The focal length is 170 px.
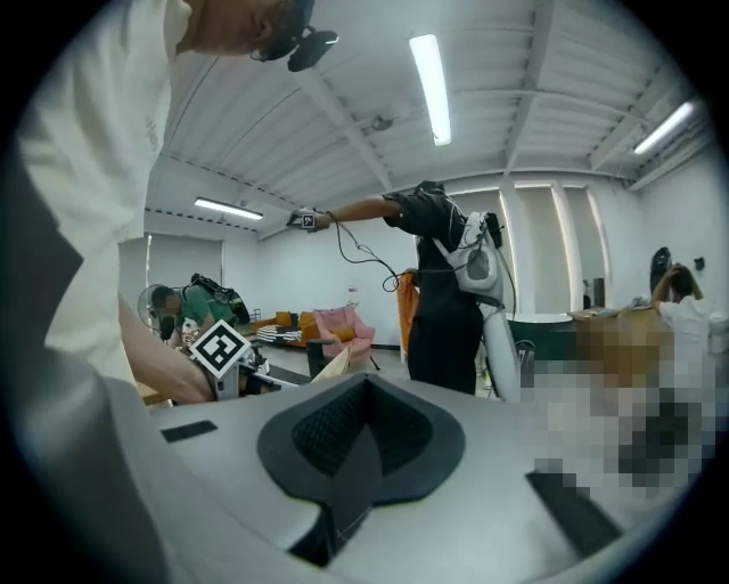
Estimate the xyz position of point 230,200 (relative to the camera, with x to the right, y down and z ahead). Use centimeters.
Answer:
(-269.0, -178.4, 271.5)

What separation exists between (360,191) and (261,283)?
12.366ft

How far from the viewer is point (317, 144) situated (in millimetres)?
1830

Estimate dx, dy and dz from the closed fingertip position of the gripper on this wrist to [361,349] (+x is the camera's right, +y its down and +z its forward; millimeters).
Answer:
(-18, 735, 2015)

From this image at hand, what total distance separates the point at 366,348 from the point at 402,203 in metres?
1.910

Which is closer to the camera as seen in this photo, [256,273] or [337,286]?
[337,286]

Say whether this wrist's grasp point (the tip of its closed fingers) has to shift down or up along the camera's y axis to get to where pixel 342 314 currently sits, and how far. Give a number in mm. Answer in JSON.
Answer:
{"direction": "down", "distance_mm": 362}

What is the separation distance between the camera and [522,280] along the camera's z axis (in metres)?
2.163

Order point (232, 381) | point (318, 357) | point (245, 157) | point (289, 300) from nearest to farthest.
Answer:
1. point (232, 381)
2. point (318, 357)
3. point (245, 157)
4. point (289, 300)

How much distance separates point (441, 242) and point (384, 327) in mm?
2655

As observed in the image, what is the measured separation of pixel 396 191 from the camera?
9.894 feet

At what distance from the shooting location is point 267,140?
5.194 ft

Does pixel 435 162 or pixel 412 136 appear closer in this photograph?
pixel 412 136

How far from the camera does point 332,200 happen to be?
341.2 centimetres

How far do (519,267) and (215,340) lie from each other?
339.8cm

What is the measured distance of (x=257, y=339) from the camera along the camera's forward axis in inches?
146.23

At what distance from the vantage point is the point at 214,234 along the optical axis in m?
3.510

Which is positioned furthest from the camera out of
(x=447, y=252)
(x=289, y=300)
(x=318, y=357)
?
(x=289, y=300)

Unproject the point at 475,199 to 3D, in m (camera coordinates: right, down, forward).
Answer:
(1.979, -1.578, 2.501)

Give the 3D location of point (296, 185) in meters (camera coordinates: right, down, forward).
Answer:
(-1.225, -1.888, 2.740)

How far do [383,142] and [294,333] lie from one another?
3.650m

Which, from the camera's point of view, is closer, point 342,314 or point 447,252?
point 447,252

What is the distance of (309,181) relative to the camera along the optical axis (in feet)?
8.871

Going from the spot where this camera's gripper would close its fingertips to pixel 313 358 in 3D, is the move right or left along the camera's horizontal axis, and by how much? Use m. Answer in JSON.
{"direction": "left", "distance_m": 0.174}

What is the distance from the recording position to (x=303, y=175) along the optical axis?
97.26 inches

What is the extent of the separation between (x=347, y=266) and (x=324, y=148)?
7.024 ft

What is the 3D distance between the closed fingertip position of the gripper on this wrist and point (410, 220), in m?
0.656
